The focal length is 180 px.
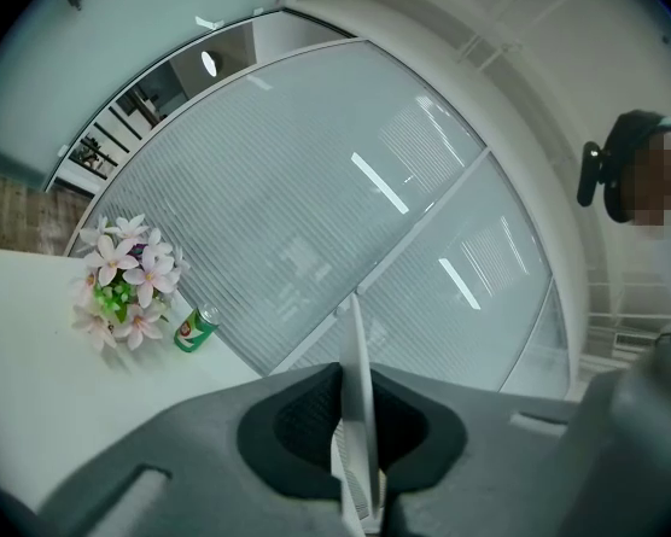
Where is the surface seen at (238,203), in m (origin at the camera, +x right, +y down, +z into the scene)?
(-0.335, -0.225, 0.573)

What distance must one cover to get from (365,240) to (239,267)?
439 millimetres

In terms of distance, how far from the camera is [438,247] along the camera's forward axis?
2.267 feet

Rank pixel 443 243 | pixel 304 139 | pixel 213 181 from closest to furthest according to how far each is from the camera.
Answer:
pixel 213 181 → pixel 304 139 → pixel 443 243

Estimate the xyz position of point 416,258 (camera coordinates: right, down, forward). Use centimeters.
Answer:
(31.7, -3.9, 66.9)

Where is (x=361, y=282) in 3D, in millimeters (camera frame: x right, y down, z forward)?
(87, 49, 603)

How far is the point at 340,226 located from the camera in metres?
0.63

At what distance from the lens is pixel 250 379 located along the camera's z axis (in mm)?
448

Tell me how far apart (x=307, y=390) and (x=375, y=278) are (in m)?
0.57

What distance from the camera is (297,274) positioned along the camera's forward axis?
1.955 feet

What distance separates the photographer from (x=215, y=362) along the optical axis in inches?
15.33

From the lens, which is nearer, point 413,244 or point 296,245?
point 296,245

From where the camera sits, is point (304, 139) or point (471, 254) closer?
point (304, 139)

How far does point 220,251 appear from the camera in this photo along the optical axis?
1.828 feet

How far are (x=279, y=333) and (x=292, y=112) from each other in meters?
0.86

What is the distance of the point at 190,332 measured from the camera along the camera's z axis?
32.1 cm

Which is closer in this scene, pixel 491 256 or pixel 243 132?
pixel 243 132

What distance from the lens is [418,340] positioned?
2.147ft

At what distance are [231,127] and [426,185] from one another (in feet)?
2.78

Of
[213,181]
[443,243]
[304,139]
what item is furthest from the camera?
[443,243]

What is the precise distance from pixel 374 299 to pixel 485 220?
747 mm

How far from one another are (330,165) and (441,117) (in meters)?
0.77

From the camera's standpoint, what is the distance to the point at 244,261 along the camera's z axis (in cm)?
57.0
